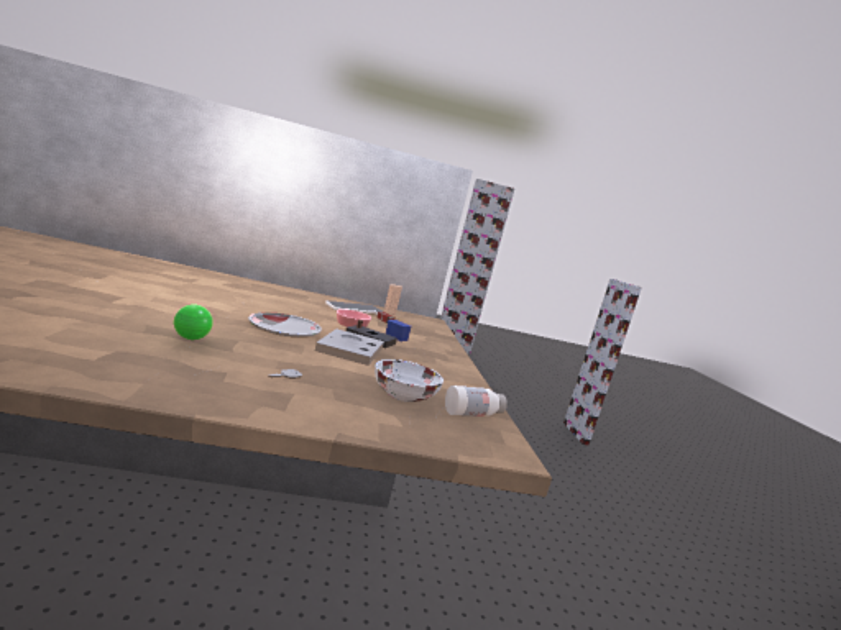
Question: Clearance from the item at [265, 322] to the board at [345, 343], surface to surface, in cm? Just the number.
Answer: 2.3

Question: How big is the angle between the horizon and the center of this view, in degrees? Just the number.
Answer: 11

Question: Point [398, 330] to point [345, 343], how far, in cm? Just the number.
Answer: 19.7

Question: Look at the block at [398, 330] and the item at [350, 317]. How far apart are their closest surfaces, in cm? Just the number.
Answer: 4.3

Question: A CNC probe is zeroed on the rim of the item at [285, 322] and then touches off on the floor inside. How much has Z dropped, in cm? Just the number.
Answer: 1.0

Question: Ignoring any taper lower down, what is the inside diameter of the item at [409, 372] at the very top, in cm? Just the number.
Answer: 10.1

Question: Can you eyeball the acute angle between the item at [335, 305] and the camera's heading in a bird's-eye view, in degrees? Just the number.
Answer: 53

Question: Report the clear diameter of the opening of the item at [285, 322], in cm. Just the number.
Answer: 13.1

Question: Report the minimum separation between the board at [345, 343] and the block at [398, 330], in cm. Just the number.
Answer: 9.7

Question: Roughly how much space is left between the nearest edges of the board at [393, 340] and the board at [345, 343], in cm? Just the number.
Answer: 1.4

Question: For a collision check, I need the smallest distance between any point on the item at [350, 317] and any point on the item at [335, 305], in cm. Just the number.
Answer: 7.8

